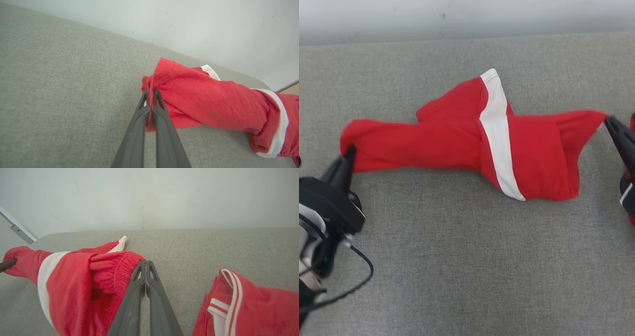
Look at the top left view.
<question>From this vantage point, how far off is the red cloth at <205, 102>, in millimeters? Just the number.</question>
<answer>120</answer>
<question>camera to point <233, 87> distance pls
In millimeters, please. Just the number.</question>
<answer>132</answer>
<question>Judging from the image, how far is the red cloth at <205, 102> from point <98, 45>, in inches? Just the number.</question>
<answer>7.1</answer>
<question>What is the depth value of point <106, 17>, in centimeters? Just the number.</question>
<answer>35.8</answer>
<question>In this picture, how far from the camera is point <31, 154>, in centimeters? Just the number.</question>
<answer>8.4</answer>
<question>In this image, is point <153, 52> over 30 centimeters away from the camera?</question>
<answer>No.</answer>
